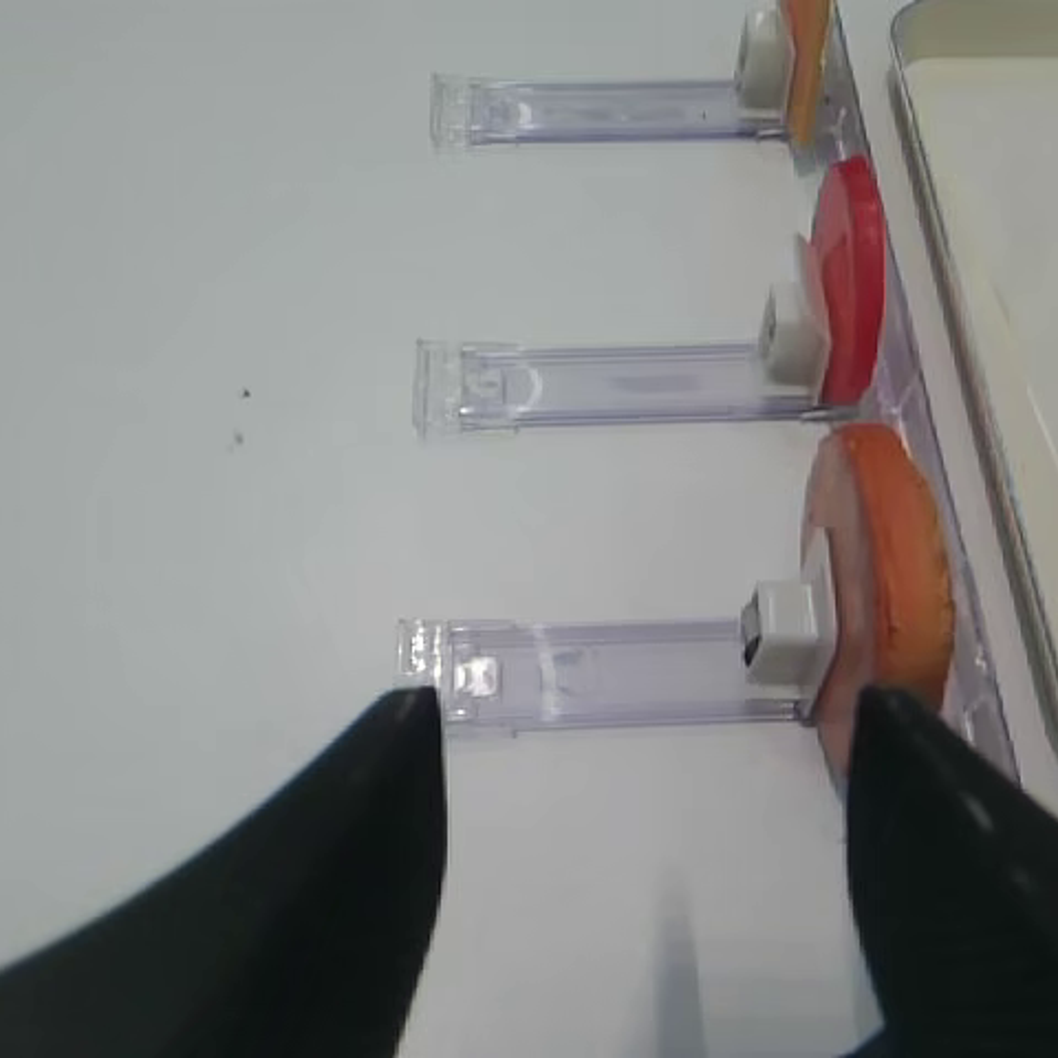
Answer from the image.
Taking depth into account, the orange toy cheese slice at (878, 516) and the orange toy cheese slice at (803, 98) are 24.1 centimetres apart.
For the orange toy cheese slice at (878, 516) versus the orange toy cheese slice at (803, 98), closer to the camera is the orange toy cheese slice at (878, 516).
